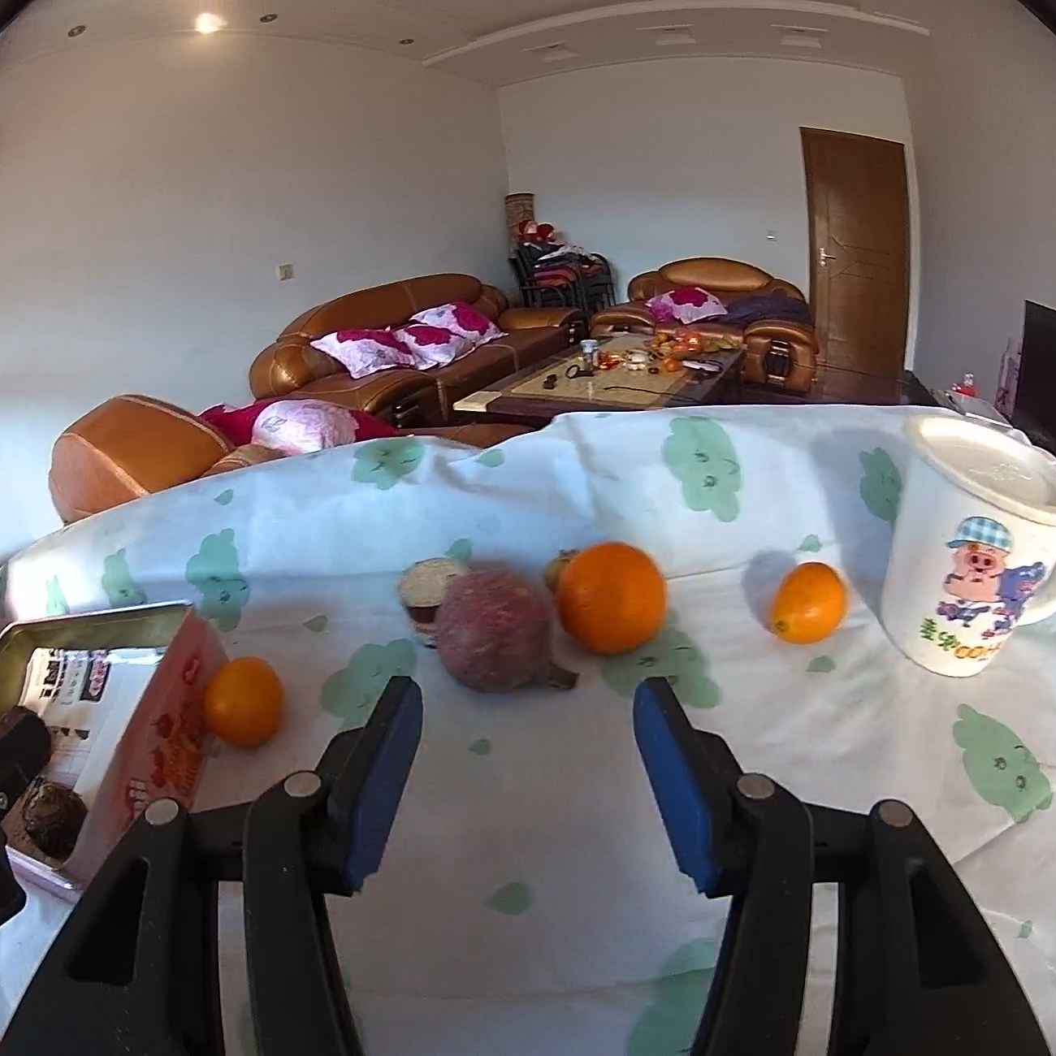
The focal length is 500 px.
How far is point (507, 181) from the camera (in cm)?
359.4
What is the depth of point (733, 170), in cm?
280.5
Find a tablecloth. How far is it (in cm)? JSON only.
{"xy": [560, 812], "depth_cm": 15.5}
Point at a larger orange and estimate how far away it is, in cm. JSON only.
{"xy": [611, 597], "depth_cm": 19.7}
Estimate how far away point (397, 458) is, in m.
0.280
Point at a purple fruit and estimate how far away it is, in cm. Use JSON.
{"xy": [495, 641], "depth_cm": 17.6}
